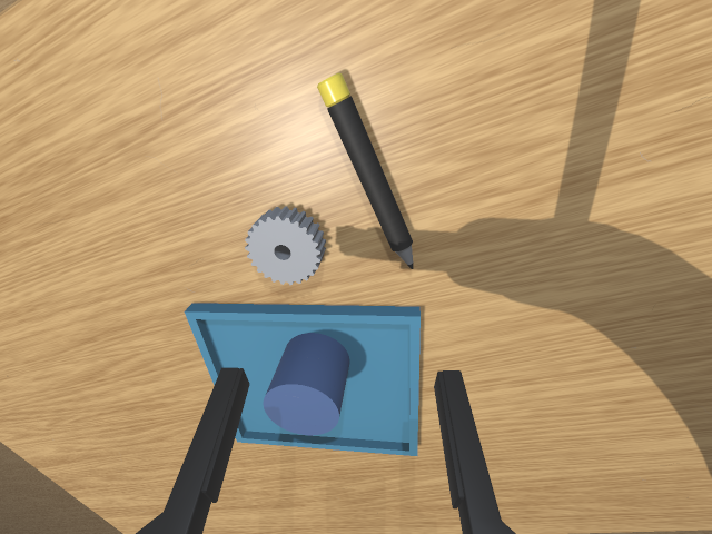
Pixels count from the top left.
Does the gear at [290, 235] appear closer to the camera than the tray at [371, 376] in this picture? Yep.
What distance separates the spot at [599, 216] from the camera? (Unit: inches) 7.2 inches.
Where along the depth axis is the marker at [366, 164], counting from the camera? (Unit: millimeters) 171 millimeters.
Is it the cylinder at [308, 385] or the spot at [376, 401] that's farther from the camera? The spot at [376, 401].
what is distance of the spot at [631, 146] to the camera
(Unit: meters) 0.164 meters.
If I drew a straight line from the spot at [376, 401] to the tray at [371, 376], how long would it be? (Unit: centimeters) 2.8 centimeters.
